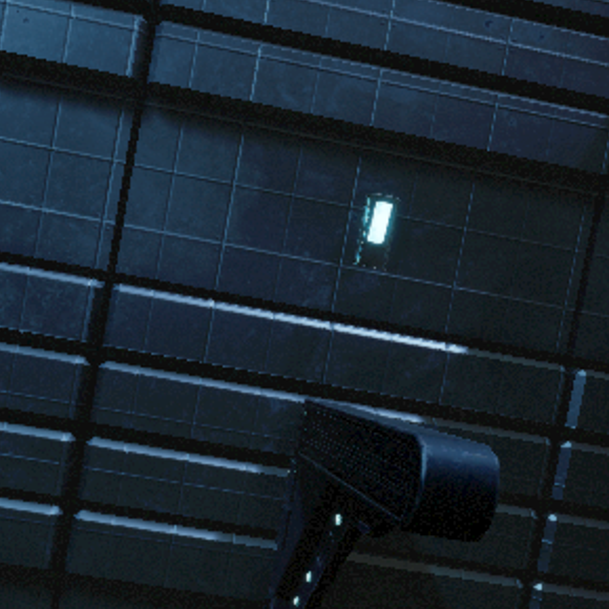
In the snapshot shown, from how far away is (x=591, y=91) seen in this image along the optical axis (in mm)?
9490

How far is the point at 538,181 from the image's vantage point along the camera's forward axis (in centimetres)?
950

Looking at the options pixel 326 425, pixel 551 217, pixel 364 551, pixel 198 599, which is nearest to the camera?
pixel 326 425

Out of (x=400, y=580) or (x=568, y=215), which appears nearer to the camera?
(x=400, y=580)

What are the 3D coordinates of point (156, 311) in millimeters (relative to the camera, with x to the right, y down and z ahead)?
(-1827, 107, 7988)

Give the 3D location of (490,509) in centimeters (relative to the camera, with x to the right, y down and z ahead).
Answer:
(127, 148, 493)

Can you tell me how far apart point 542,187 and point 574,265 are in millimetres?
1079

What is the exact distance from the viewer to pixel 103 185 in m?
8.14

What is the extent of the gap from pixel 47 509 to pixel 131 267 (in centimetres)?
314

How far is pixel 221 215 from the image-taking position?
8.47 meters

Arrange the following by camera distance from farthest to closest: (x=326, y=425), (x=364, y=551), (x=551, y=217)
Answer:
(x=551, y=217), (x=364, y=551), (x=326, y=425)

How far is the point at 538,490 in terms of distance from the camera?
903 centimetres

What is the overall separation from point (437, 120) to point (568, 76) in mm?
1740

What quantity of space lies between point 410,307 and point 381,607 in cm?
383

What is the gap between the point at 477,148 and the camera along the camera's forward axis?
9.10 m

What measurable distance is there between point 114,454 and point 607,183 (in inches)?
283

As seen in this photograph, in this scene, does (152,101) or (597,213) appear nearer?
(152,101)

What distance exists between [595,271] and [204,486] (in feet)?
18.9

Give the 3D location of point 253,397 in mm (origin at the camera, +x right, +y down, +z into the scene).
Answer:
(-675, 1175, 8207)

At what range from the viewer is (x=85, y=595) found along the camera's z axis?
773 centimetres

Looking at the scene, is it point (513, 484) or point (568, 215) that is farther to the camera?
point (568, 215)

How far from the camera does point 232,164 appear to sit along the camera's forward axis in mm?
8546

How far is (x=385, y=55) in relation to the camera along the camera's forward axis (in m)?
8.92
